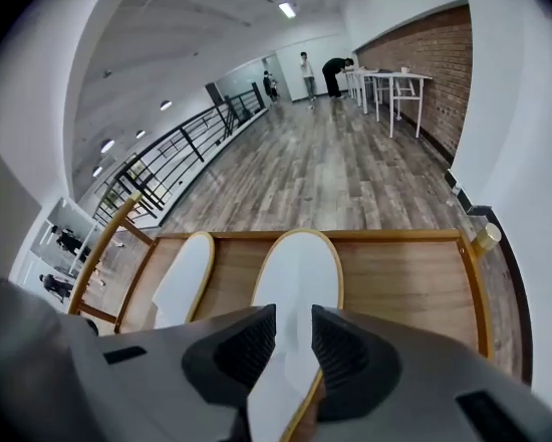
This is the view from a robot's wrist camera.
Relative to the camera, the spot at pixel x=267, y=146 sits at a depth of 2.5 metres.
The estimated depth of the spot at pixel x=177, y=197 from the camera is 2.4 metres.
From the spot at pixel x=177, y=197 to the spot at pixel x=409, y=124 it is 3.9 metres.
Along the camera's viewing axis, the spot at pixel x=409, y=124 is 1.6 metres out.
